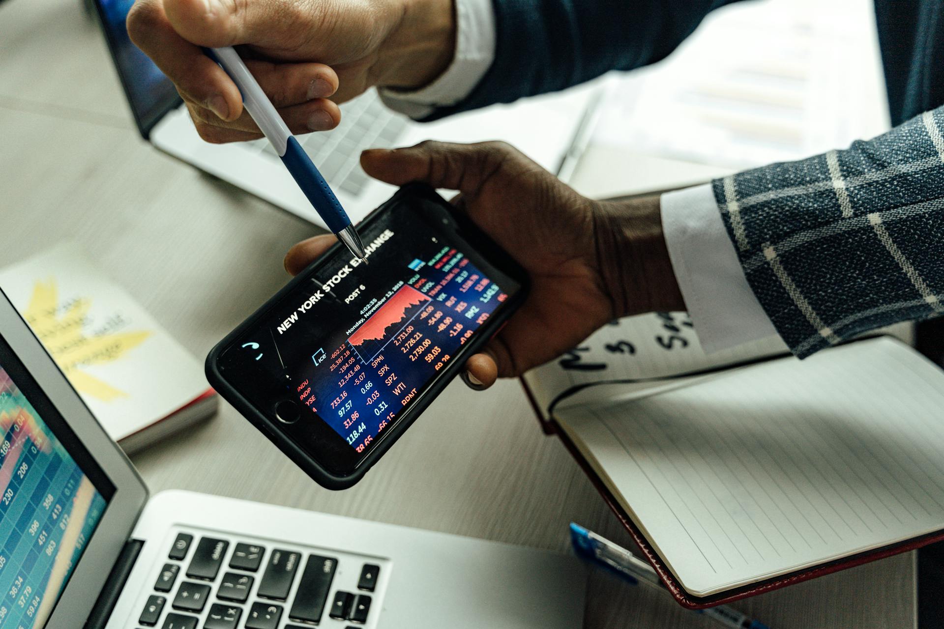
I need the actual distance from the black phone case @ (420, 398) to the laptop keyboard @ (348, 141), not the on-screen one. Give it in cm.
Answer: 21.4 centimeters.
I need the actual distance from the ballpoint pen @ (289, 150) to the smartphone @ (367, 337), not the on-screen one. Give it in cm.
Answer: 8.7 centimeters.
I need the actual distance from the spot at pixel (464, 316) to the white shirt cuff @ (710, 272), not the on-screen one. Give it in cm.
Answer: 12.1 centimeters.
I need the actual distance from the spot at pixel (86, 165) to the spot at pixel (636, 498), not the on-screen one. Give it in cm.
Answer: 38.9 centimeters.
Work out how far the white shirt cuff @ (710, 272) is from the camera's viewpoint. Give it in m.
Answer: 0.453 meters.
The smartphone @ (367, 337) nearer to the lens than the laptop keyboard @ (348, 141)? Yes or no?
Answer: Yes.
